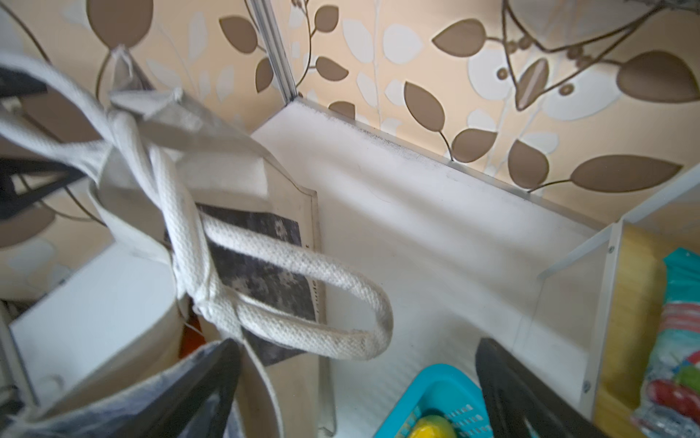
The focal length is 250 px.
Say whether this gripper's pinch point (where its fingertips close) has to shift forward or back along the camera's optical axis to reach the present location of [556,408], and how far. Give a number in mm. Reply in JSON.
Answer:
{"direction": "back", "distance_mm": 27}

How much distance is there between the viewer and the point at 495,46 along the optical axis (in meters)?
0.367

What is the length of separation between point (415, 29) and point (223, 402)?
509 mm

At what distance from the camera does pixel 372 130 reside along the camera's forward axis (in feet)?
2.065

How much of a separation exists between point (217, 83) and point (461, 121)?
0.569 m

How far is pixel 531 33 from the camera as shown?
13.12 inches

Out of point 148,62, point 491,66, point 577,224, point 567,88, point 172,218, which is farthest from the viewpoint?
point 148,62

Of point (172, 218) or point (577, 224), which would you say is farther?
point (577, 224)

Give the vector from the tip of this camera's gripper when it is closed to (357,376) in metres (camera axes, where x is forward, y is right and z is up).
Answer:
(0.242, -0.001, -0.159)

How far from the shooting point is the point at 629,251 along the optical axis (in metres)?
0.232

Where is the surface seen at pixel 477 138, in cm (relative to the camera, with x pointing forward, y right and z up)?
(48.4, 23.4, 13.6)

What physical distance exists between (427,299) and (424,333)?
0.157 feet

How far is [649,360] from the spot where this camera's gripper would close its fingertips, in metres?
0.237

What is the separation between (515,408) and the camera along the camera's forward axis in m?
0.078

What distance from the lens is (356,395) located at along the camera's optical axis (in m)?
0.324

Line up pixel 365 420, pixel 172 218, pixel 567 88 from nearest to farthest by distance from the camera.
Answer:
pixel 172 218 < pixel 365 420 < pixel 567 88

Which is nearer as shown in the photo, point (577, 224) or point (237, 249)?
point (237, 249)

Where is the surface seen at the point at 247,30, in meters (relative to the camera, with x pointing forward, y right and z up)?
(0.597, -0.271, 0.416)

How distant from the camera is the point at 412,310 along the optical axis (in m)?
0.378

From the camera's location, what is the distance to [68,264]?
512mm

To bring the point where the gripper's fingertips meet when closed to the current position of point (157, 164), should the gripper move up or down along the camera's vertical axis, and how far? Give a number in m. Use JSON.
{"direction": "up", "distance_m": 0.076}

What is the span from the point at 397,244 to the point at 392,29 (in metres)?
0.364

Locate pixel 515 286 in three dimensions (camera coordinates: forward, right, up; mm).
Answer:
(384, 245, -108)

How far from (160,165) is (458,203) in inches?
17.84

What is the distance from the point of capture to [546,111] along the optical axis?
1.259 ft

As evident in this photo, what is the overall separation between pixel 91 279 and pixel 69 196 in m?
0.157

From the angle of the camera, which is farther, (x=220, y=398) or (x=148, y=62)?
(x=148, y=62)
